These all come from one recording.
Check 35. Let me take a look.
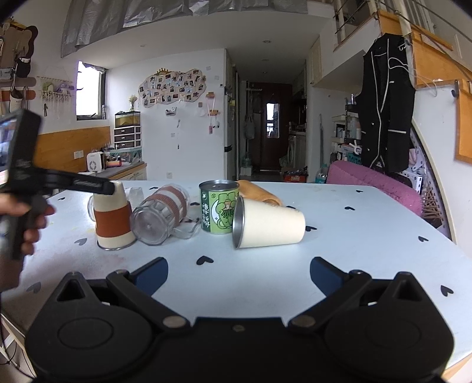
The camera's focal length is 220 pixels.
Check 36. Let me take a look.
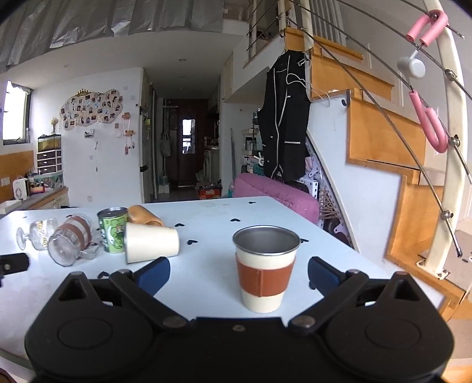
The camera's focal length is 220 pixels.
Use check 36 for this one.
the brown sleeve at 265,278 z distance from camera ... 9 inches.
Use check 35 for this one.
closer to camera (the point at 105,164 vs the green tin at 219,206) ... The green tin at 219,206.
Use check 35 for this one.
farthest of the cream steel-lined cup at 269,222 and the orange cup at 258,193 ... The orange cup.
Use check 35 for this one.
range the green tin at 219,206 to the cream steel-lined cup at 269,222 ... 4 inches.
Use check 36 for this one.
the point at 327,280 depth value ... 4 inches.
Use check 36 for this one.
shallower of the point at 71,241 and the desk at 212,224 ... The point at 71,241.
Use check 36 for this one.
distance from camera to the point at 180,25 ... 50 inches.
